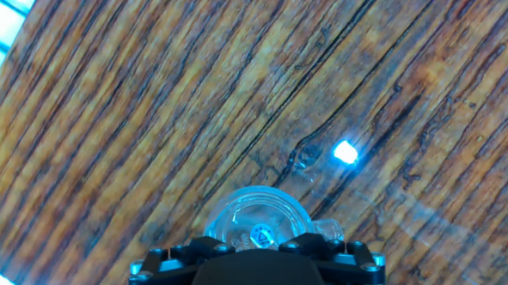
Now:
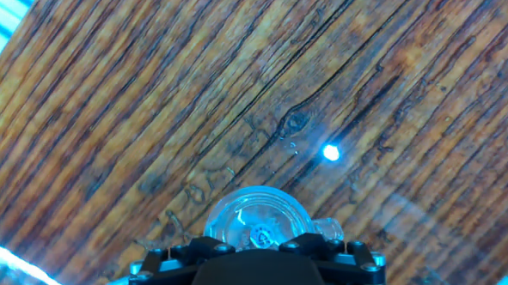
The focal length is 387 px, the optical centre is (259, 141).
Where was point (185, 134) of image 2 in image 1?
[186, 177]
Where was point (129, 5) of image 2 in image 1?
[113, 43]
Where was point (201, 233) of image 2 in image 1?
hidden
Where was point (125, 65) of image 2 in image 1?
[114, 108]
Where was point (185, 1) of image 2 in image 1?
[174, 33]
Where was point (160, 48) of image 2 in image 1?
[151, 87]
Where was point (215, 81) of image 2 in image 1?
[214, 117]
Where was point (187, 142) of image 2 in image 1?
[189, 186]
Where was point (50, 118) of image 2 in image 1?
[38, 171]
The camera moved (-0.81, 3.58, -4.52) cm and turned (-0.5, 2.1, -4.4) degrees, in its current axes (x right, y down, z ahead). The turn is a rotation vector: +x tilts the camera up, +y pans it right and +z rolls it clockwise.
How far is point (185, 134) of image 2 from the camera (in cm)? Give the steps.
Same point in image 1: (186, 177)
Lens distortion: small
Without the rotation = (186, 177) rotated by (0.5, -2.1, 4.4) degrees = (169, 168)
Disparity in y = 168 - 134 = 34 px
Pixels from centre = 168 - 141 = 27 px
Depth = (focal length · move down - pixels from centre · move ahead) / disparity = (387 · 3.58 - 27 · (-4.52)) / 34 = (1385.46 - (-122.04)) / 34 = 1507.5 / 34 = 44.3 cm
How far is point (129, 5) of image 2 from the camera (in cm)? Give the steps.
Same point in image 1: (113, 43)
Lens distortion: small
Without the rotation = (113, 43) rotated by (0.5, -2.1, 4.4) degrees = (104, 26)
Disparity in x = 104 - 129 = -25 px
Pixels from centre = 104 - 259 = -155 px
Depth = (focal length · move right - pixels from centre · move ahead) / disparity = (387 · (-0.81) - (-155) · (-4.52)) / (-25) = (-313.47 - 700.6) / (-25) = -1014.07 / (-25) = 40.6 cm
